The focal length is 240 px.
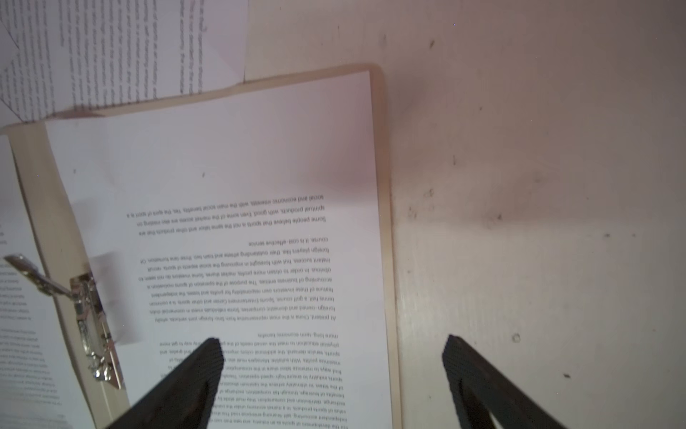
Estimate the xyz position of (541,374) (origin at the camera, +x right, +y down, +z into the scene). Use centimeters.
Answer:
(13.1, 9.3, 14.9)

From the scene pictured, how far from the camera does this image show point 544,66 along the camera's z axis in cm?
12.2

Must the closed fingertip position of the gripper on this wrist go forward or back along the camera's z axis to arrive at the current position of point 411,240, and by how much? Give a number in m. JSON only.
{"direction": "forward", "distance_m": 0.053}

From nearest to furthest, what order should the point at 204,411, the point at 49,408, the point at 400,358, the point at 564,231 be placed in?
the point at 204,411 → the point at 564,231 → the point at 400,358 → the point at 49,408

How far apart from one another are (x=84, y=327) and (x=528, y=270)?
0.312 meters

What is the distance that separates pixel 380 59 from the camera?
0.133 meters

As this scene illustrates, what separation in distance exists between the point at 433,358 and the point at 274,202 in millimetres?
142

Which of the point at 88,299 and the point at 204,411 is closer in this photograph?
the point at 204,411

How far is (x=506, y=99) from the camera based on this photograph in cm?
12.8

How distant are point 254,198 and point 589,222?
19.4 centimetres

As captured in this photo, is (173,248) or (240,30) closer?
(240,30)

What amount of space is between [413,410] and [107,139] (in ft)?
0.910

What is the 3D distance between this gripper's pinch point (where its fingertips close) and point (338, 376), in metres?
0.097

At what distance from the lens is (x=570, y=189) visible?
13.0cm

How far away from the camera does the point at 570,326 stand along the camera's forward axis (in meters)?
0.142

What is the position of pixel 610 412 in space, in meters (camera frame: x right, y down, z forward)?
(0.170, 0.113, 0.147)

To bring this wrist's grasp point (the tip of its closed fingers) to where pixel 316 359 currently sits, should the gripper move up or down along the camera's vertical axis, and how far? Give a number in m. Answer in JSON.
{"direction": "down", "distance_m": 0.047}

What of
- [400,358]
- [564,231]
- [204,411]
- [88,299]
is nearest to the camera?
[204,411]

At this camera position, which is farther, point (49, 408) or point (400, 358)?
point (49, 408)

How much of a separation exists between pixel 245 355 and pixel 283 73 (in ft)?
0.609

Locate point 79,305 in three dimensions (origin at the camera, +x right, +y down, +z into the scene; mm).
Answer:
(-187, 64, 178)

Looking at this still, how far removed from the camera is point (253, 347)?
178 mm

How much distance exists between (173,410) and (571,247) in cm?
19.4

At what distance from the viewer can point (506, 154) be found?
5.19 inches

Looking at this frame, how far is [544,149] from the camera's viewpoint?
0.422 feet

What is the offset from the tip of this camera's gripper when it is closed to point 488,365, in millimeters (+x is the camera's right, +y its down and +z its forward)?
(50, -6, -20)

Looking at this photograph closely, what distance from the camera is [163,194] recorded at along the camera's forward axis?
16.8 cm
